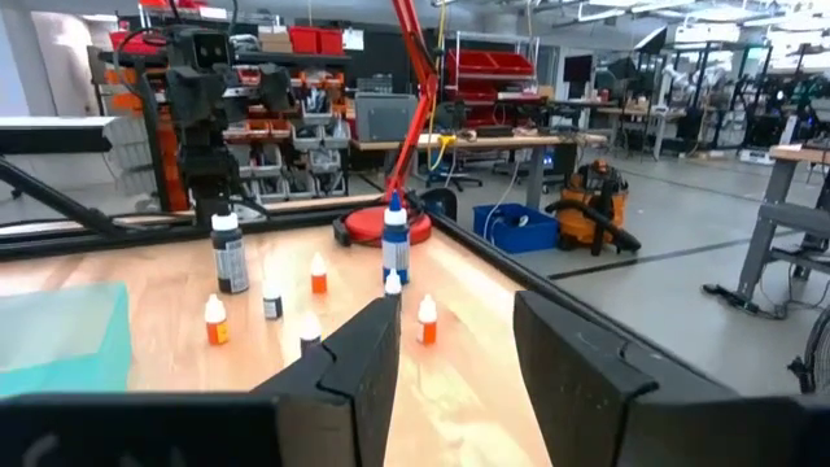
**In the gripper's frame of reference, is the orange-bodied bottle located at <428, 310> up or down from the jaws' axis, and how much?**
down: 157 mm

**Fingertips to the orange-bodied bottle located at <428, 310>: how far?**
306 mm

